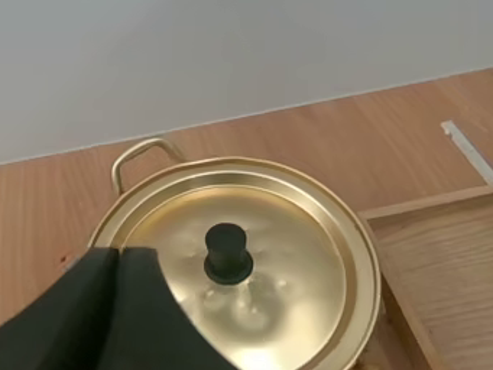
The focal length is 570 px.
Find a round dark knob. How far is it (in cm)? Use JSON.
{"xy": [227, 263], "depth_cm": 29.8}
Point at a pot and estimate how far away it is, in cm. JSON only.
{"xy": [266, 259], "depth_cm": 32.7}
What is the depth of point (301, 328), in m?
0.288
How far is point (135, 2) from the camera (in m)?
0.456
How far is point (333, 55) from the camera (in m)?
0.520
